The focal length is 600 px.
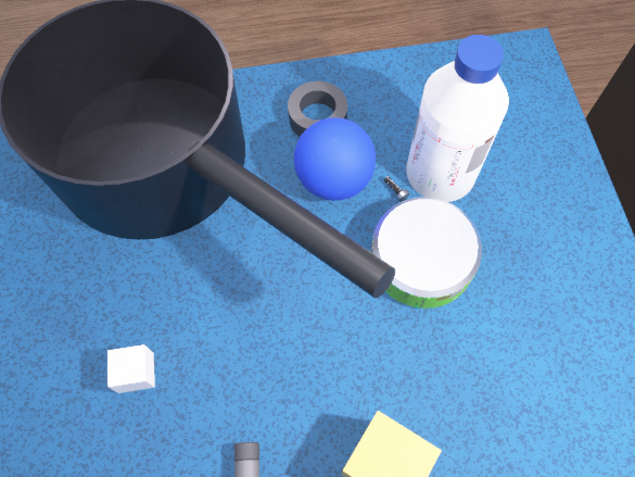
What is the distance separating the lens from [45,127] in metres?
0.513

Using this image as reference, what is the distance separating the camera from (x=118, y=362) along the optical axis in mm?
435

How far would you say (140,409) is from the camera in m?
0.447

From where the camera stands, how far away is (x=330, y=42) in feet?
5.296

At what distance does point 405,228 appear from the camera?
1.528ft

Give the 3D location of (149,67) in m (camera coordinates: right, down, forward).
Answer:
(-0.151, -0.154, 0.554)

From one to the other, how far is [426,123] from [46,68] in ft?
1.006

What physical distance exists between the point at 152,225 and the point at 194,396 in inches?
5.38

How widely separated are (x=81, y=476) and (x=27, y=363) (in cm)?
9.6

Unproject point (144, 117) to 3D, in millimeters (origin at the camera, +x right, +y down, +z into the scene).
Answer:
(-154, -108, 550)

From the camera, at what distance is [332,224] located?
507 mm

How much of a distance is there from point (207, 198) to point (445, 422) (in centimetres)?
25.2

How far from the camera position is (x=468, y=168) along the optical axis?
0.467 metres

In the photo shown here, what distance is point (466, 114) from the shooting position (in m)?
0.413

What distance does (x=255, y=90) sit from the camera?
566 millimetres

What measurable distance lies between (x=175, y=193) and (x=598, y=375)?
1.142 ft

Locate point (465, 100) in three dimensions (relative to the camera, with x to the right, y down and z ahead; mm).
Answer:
(101, -94, 408)
